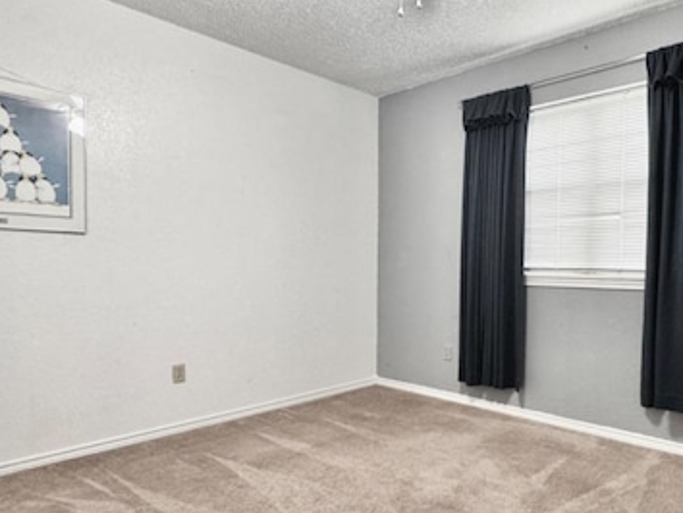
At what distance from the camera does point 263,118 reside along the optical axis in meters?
3.86

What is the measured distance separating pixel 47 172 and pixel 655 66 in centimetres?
329

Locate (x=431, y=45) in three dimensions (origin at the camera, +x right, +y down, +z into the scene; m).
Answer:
(0.62, -1.38, 3.44)

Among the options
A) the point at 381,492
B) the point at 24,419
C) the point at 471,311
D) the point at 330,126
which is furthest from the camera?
the point at 330,126

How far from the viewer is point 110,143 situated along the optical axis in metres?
3.22

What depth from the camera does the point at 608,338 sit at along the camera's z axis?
2910 mm

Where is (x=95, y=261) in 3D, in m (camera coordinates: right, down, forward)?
(-1.32, 0.04, 3.14)

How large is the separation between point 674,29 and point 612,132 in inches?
24.0

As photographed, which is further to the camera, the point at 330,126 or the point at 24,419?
the point at 330,126

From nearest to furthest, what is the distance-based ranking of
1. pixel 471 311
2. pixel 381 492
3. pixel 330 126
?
pixel 381 492
pixel 471 311
pixel 330 126

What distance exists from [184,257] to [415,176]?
73.3 inches

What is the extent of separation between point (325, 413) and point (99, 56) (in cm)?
255

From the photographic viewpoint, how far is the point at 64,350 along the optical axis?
302 cm

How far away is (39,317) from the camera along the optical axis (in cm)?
296

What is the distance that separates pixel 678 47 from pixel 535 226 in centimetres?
130

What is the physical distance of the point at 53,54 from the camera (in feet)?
9.97

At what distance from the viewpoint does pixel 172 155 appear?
3437 millimetres

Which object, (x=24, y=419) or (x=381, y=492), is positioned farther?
(x=24, y=419)

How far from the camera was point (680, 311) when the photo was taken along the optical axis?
2.54 metres

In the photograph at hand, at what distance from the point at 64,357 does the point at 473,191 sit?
268 cm

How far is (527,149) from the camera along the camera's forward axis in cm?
342

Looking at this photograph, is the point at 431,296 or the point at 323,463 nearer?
the point at 323,463

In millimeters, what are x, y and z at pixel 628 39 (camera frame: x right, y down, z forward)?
(1696, -1276, 2882)
